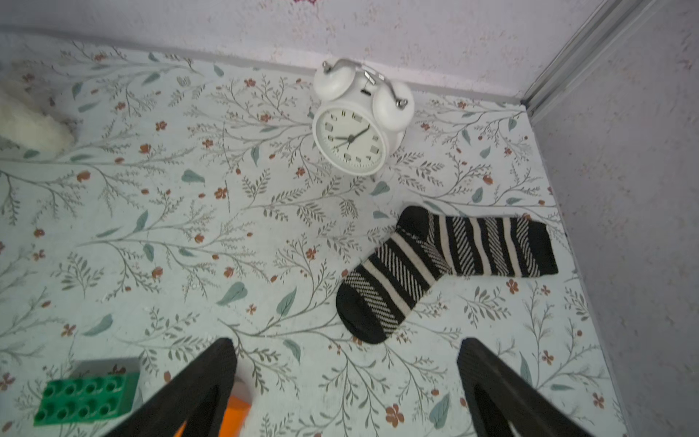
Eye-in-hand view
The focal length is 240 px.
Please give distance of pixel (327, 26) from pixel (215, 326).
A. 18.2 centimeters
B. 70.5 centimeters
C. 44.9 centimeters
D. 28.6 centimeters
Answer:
C.
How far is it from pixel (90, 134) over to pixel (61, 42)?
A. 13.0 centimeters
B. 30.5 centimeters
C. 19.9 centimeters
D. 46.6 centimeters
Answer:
C.
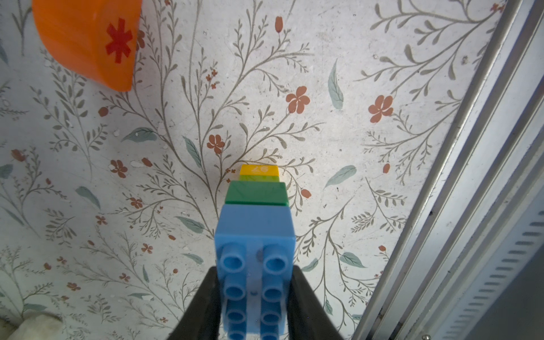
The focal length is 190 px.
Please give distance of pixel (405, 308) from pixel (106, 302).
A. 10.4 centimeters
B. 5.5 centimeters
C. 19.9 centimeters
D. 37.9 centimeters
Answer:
D.
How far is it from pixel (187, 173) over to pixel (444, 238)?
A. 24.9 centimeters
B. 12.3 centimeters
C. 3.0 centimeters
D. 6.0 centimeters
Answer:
A.
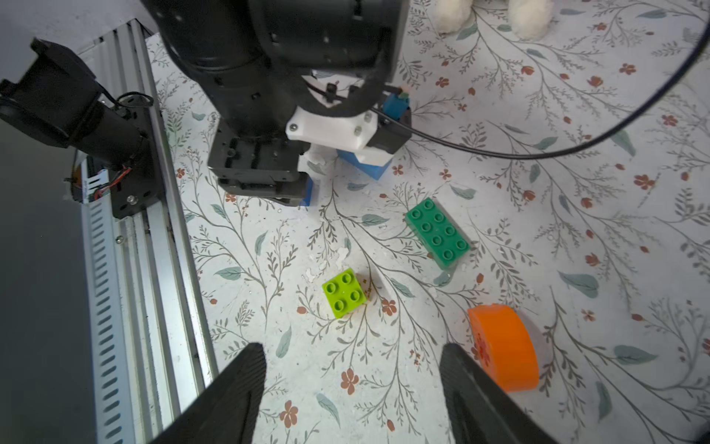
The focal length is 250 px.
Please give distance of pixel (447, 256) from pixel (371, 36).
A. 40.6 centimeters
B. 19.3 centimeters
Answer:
B.
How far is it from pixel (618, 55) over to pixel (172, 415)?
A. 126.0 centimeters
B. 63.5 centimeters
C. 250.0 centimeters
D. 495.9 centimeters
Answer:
B.
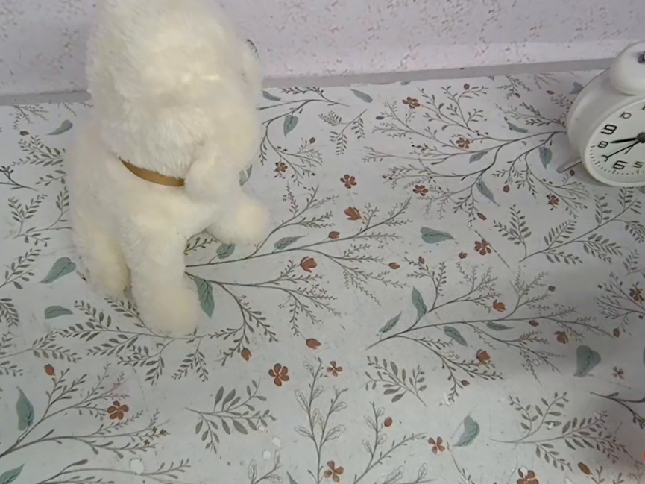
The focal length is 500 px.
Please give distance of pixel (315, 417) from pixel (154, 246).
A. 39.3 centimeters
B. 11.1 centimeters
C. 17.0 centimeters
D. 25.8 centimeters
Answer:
C.
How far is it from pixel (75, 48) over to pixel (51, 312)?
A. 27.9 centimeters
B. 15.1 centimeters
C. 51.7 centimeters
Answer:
A.
